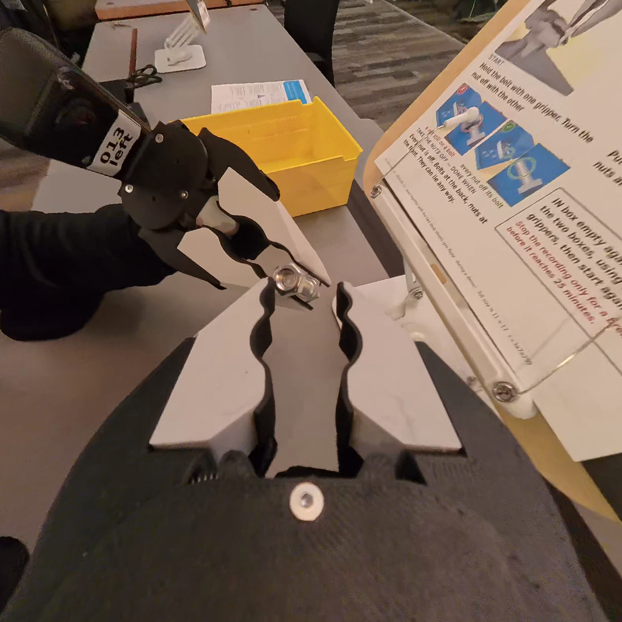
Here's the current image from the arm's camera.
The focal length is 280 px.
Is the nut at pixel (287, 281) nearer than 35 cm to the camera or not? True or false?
true
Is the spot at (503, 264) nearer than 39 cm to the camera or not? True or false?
true
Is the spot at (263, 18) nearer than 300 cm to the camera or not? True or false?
true
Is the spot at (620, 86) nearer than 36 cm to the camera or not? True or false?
true
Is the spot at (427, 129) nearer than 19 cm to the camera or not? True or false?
false
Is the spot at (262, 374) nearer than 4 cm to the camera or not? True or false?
false
